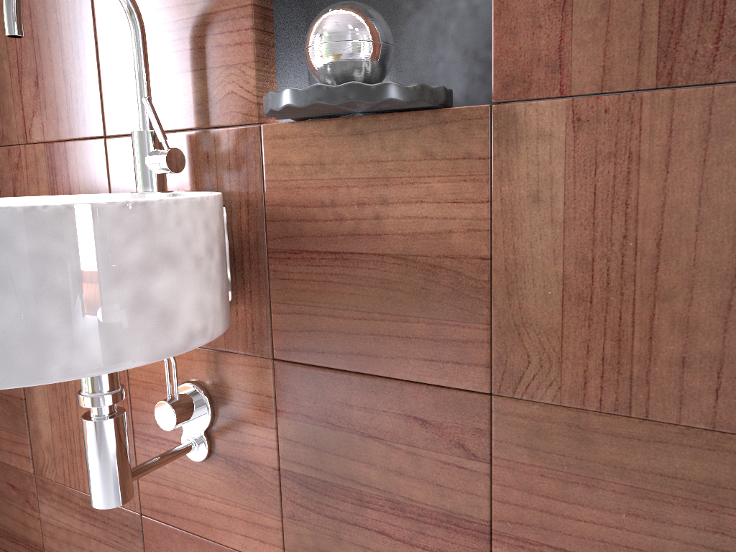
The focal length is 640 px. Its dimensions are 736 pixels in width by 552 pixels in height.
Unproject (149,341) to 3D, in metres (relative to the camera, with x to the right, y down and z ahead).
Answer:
(-0.22, 0.07, 0.64)

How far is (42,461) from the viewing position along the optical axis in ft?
4.06

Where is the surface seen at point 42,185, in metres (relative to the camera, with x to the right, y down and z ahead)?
(-0.56, -0.16, 1.10)

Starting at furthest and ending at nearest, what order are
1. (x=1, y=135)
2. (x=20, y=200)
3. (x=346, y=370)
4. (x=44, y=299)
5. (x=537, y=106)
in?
(x=1, y=135) → (x=20, y=200) → (x=346, y=370) → (x=537, y=106) → (x=44, y=299)

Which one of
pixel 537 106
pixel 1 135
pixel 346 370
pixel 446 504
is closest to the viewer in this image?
pixel 537 106

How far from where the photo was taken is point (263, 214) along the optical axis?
850 millimetres

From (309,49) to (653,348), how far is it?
0.48 m

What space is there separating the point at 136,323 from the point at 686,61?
0.57 metres

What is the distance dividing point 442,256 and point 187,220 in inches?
11.1

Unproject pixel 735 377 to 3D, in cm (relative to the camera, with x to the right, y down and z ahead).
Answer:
(34, 9, 58)

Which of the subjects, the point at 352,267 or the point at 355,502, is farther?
the point at 355,502

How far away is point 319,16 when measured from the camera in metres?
0.70

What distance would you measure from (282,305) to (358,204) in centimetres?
18

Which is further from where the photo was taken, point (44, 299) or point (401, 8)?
point (401, 8)

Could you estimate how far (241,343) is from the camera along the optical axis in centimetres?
91

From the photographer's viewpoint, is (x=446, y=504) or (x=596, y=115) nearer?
(x=596, y=115)

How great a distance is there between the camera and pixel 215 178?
2.90 feet

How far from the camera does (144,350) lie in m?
0.64

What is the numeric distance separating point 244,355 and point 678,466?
0.56 meters

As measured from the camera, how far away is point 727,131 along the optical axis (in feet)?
1.83

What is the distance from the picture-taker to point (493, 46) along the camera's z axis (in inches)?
25.8

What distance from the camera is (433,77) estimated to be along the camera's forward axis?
817mm

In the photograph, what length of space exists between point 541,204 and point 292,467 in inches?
19.8
